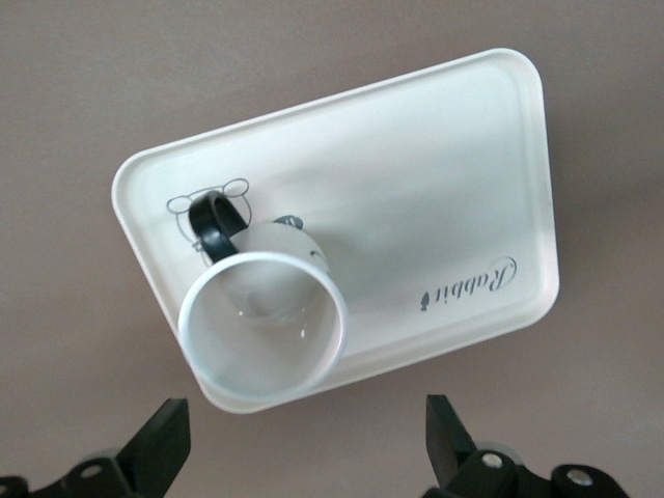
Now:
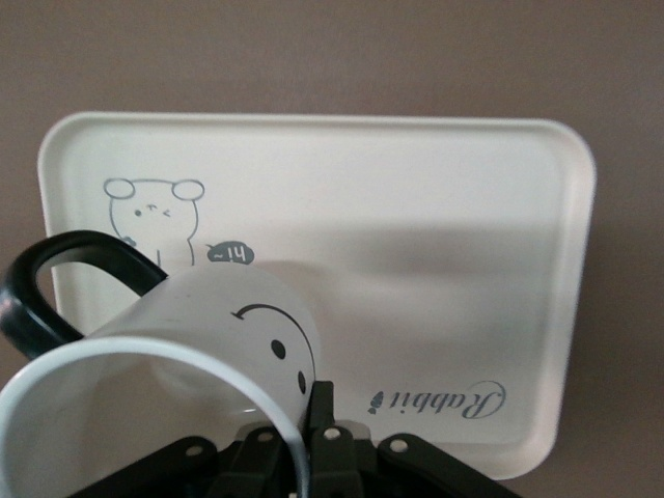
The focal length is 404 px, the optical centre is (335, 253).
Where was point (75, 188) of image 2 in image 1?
[144, 216]
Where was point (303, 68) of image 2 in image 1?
[297, 63]
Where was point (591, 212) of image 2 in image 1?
[543, 106]
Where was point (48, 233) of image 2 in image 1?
[138, 256]
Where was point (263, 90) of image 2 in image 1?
[270, 90]
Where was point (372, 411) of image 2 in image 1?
[424, 309]
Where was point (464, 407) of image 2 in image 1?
[489, 283]
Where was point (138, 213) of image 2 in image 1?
hidden
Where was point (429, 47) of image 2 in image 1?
[389, 15]
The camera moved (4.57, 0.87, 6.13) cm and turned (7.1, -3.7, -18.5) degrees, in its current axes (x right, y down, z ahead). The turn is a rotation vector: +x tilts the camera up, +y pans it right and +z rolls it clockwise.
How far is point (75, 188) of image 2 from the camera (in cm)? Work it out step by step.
In image 1: (144, 216)
Lens distortion: small
Without the rotation = (144, 216) rotated by (-7.1, 3.7, 18.5) degrees = (189, 213)
Shift in x = 189 - 75 = 114 px
Pixels from centre = 189 - 335 = -146 px
Depth = (focal length * move right - pixels from centre * move ahead) / shift = (404 * 4.57 - (-146) * 6.13) / 114 = (1846.28 - (-894.98)) / 114 = 2741.26 / 114 = 24.0 cm
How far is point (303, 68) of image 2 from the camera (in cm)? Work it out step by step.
In image 1: (297, 63)
Lens distortion: small
Without the rotation = (297, 63) rotated by (-7.1, 3.7, 18.5) degrees = (375, 122)
Shift in x = 375 - 303 = 72 px
Pixels from centre = 375 - 335 = 40 px
Depth = (focal length * move right - pixels from centre * move ahead) / shift = (404 * 4.57 - 40 * 6.13) / 72 = (1846.28 - 245.2) / 72 = 1601.08 / 72 = 22.2 cm
